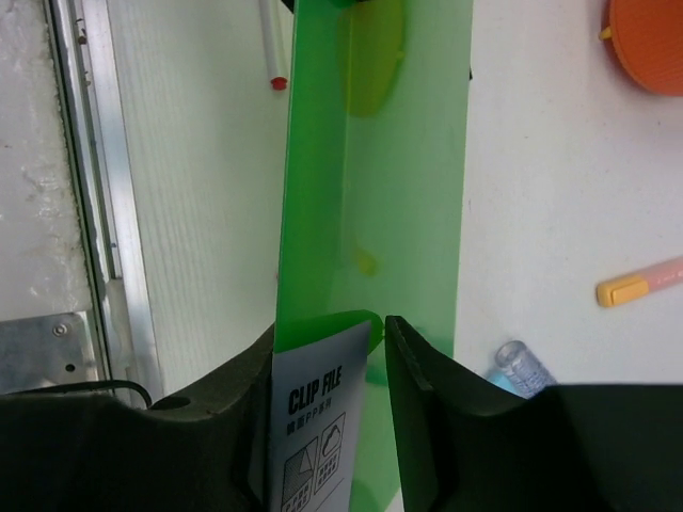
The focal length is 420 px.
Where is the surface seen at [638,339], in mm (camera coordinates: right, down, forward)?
(295, 82, 420)

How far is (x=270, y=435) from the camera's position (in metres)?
0.092

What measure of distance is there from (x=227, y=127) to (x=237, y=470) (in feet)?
0.971

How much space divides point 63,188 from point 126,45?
112 mm

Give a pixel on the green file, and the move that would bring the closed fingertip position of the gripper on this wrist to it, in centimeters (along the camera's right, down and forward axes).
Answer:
[374,213], offset (1.1, -3.9, -0.4)

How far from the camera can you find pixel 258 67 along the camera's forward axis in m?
0.319

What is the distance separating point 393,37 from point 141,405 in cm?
31.2

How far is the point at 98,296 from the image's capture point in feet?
1.028

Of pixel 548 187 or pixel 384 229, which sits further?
pixel 548 187

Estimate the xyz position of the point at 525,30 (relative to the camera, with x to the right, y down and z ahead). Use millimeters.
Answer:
(156, -200, 363)

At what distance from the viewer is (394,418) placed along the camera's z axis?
12.2 centimetres

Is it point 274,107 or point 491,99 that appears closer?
point 274,107

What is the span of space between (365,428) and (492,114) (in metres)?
0.308

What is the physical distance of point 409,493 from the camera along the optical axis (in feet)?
0.323

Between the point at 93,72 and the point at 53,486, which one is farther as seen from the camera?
the point at 93,72

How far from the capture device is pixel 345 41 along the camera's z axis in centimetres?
12.3

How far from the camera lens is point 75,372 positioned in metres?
0.300

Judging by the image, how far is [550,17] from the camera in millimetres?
367
